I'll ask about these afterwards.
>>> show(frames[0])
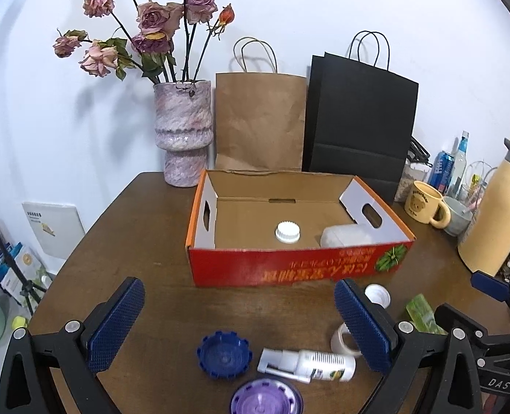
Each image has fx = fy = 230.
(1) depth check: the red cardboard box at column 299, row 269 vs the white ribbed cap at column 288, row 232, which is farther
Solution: The white ribbed cap
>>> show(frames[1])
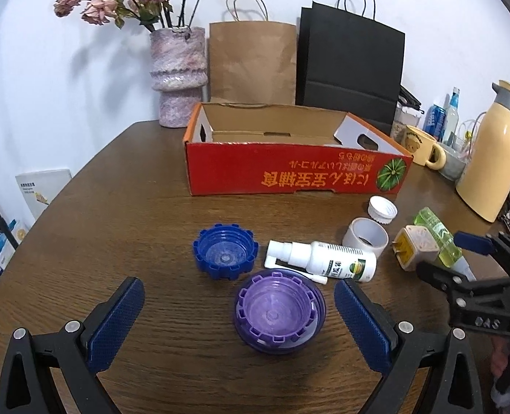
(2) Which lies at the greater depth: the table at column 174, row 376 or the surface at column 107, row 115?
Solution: The surface at column 107, row 115
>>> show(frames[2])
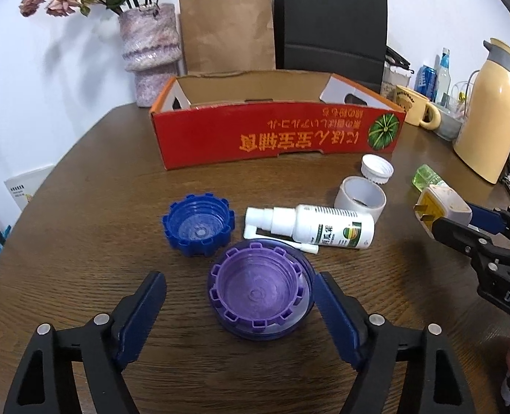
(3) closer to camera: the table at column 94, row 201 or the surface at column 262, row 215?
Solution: The surface at column 262, row 215
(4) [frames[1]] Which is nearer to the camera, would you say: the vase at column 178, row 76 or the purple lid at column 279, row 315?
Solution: The purple lid
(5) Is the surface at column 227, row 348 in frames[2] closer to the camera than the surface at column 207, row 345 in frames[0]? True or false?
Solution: True
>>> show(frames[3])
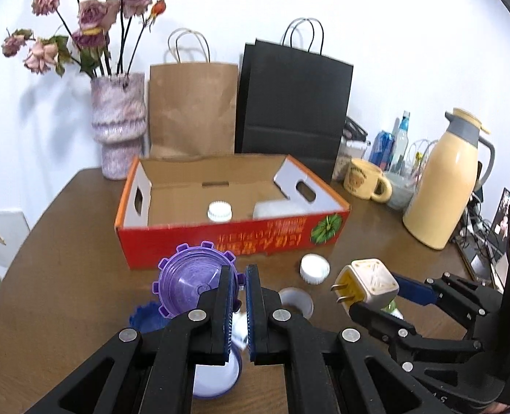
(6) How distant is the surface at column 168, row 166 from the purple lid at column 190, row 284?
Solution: 13.6 in
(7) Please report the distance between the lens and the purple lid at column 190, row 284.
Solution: 4.7 in
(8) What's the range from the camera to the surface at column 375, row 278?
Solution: 6.1 in
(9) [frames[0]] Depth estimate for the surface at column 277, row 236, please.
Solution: 14.3 in
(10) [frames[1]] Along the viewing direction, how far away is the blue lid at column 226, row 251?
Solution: 7.3 in
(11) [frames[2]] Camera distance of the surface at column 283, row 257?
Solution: 5.2 in
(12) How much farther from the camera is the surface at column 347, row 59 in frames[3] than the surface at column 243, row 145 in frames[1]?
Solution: 11.1 in
